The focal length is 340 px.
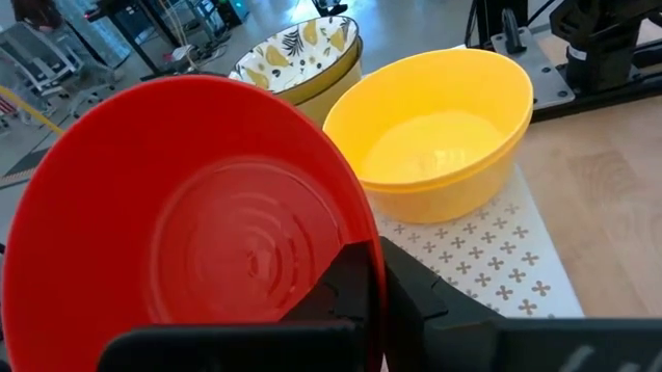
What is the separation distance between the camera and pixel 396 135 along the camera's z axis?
8.89 inches

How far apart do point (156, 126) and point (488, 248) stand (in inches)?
6.38

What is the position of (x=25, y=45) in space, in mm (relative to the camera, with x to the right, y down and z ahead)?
(-3252, -1499, 3593)

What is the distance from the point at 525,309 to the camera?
145 mm

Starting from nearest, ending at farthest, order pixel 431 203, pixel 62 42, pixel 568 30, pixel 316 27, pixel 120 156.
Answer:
pixel 120 156, pixel 431 203, pixel 316 27, pixel 568 30, pixel 62 42

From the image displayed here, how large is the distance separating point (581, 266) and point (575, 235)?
0.03m

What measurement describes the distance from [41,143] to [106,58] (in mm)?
1270

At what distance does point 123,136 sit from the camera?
12.9 cm

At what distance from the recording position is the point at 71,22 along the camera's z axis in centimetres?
370.7

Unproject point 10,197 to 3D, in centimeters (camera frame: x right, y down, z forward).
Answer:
(-305.7, 11.4, 320.4)

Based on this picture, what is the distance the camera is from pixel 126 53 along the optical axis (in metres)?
4.13

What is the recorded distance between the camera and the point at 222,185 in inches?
5.51

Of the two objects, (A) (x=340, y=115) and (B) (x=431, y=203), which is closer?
(B) (x=431, y=203)

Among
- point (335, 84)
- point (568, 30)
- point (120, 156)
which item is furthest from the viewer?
point (568, 30)

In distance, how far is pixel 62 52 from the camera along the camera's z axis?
3.77 meters

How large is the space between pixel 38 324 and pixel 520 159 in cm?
40.0

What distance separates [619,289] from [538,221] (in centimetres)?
15.2

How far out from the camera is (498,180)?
165 mm

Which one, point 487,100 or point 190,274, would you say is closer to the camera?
point 190,274

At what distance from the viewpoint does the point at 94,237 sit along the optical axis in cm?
13.7

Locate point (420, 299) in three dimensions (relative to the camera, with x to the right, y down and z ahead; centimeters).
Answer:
(1.7, 2.2, 6.5)

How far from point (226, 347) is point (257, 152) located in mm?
102
